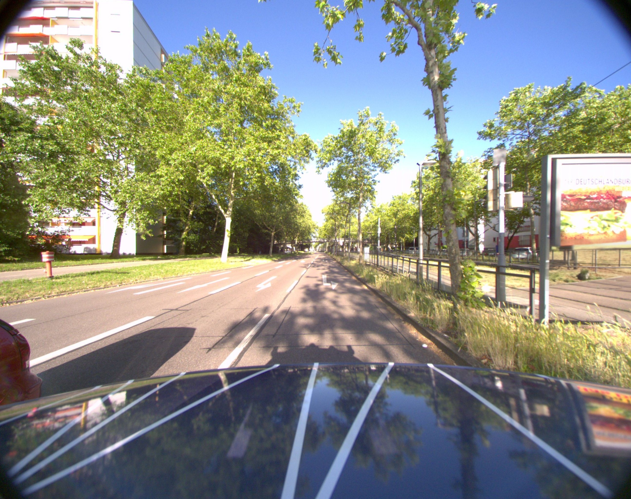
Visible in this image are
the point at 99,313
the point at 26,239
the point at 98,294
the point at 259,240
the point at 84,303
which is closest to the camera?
the point at 99,313

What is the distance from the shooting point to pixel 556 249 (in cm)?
320

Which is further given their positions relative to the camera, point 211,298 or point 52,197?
point 52,197

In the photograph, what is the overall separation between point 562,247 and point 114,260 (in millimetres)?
27320

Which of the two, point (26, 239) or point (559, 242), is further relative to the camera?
point (26, 239)

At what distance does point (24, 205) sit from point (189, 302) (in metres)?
13.9

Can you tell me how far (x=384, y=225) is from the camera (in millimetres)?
54266

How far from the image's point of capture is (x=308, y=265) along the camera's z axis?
23.4 metres

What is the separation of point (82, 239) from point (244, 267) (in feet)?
97.7

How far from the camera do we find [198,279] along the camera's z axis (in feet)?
44.8

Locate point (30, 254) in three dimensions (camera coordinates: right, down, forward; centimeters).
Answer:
(-1955, 18, 1515)

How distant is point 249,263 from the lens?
82.4ft

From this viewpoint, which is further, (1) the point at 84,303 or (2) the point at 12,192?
(2) the point at 12,192

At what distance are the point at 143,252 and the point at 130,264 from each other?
74.4ft

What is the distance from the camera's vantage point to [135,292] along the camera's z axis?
980 centimetres

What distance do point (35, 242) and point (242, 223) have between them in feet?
107

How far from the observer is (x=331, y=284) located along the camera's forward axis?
10465 millimetres

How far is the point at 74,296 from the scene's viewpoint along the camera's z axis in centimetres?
881

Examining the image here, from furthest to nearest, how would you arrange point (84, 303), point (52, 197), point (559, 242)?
point (52, 197)
point (84, 303)
point (559, 242)

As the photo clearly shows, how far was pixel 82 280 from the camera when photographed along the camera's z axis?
10.7m

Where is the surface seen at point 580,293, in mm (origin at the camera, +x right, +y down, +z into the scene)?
(3780, 593, 3173)

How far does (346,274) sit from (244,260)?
18471mm

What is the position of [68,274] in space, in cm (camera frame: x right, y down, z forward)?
(-1366, 123, 1218)
